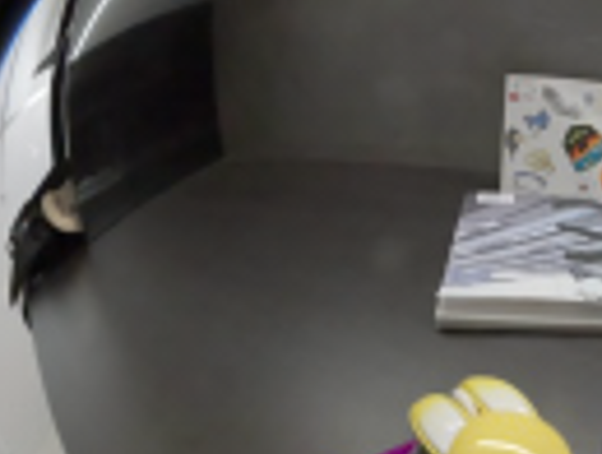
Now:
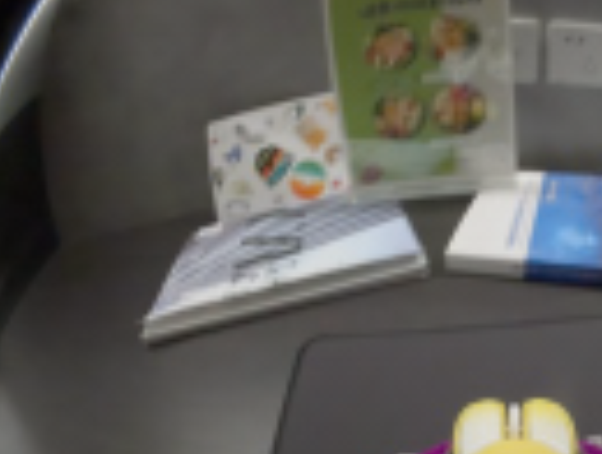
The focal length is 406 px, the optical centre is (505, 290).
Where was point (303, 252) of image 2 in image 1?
out of view
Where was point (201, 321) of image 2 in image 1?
[540, 320]
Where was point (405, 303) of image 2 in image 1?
out of view
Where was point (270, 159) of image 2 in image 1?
[584, 140]
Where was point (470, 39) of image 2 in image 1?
out of view
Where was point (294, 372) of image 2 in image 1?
out of view
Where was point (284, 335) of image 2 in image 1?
out of view
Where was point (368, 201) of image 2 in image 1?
out of view
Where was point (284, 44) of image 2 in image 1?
out of view
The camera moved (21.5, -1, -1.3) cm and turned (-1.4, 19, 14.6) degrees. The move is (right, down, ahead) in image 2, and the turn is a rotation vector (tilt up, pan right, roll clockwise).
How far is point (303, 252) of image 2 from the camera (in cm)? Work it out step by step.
In image 1: out of view, so can't triangulate
Depth by eye ~ 38.6 cm
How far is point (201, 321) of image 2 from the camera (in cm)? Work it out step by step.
In image 1: (540, 320)
Lens distortion: too large to triangulate
Depth by eye ~ 29.4 cm
